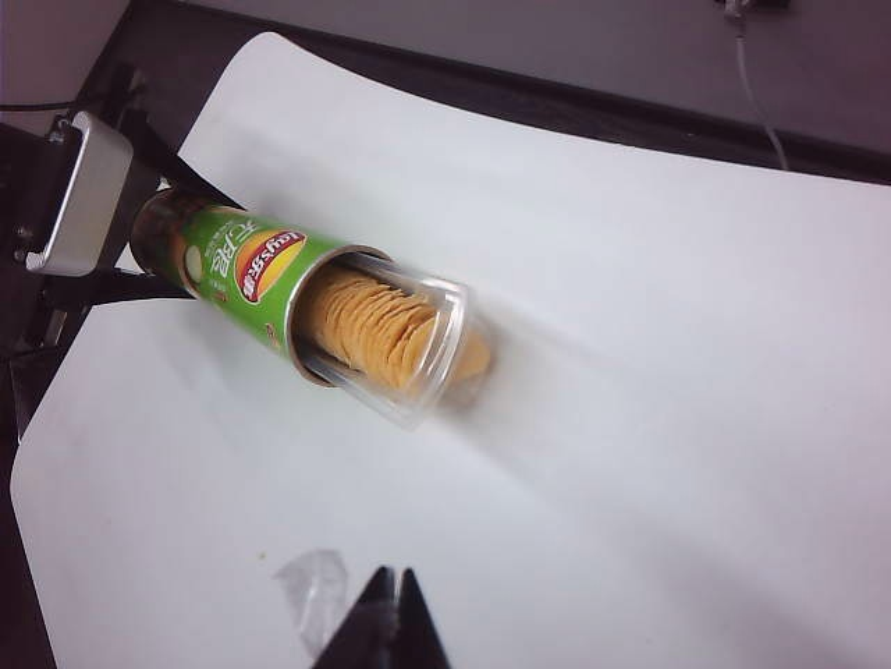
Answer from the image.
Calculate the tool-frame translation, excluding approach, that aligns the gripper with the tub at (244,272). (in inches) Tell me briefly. Move 3.9 in left and 2.3 in down.
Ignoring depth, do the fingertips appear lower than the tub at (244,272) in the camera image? Yes.
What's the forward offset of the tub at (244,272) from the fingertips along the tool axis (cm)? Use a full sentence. Along the gripper's pointing direction, the tub at (244,272) lies ahead of the fingertips by 22.0 cm.
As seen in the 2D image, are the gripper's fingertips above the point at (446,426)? No.
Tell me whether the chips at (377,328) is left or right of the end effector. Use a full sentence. In the photo, the chips at (377,328) is found to the left of the gripper.
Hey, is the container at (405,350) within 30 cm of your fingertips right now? Yes
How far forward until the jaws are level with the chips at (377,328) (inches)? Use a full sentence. The axial distance from the jaws to the chips at (377,328) is 6.6 in.
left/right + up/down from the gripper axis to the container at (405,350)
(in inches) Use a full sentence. It's 0.6 in left and 2.4 in down in the gripper's frame.
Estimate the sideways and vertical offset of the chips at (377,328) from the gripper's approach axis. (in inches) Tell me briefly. Move 1.1 in left and 2.3 in down.
